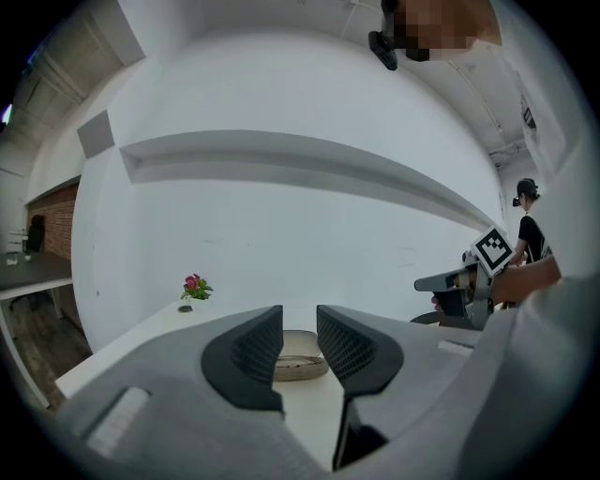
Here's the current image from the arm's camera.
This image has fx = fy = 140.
1. Guess how far the surface at column 289, row 230 is from the lens. Tell me briefly.
Maybe 64.8 cm.
2. Guess how far the surface at column 314, row 247 is from the lens. Tell me briefly.
Maybe 66.5 cm.
3. Guess how far the surface at column 254, row 229 is from the lens. Tell me briefly.
Maybe 62.1 cm.
4. Guess how far the surface at column 332, row 270 is from the lens. Tell me briefly.
Maybe 67.5 cm.
5. Guess how far the surface at column 288, row 110 is from the lens. Tell me briefly.
Maybe 49.7 cm.
6. Guess how far the surface at column 352, row 260 is from the lens. Tell me briefly.
Maybe 69.6 cm.
